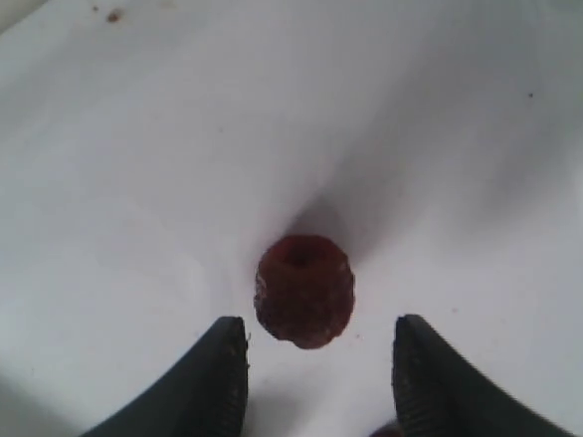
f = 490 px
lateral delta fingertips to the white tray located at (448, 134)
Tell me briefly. Something like 0.034 m right.
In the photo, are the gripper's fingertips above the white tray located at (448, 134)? No.
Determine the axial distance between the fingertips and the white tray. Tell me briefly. Around 0.030 m forward.
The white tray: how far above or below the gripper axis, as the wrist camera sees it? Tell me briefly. The white tray is 0.048 m up.
